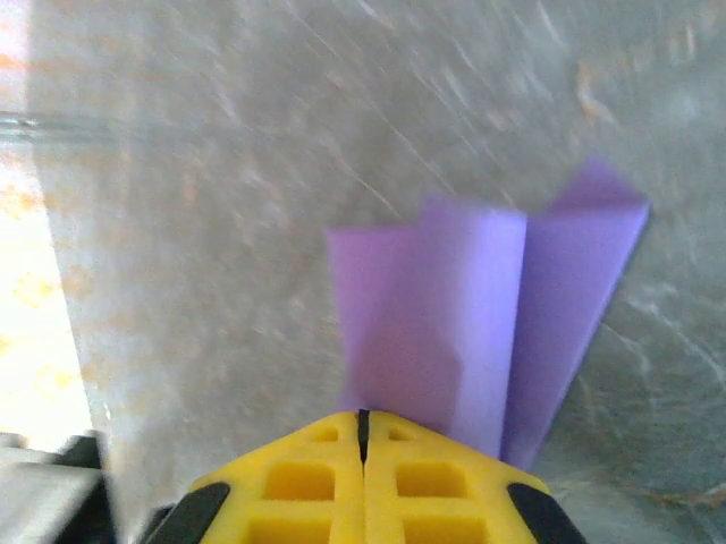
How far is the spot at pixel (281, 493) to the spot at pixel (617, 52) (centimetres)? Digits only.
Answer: 9.2
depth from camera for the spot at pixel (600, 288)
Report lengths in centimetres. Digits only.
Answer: 7.9
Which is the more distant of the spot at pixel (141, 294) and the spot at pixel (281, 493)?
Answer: spot at pixel (141, 294)
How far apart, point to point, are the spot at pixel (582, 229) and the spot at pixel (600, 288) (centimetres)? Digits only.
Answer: 1.1
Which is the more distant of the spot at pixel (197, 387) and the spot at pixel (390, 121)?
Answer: spot at pixel (197, 387)
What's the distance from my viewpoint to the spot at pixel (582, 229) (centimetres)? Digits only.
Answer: 8.0
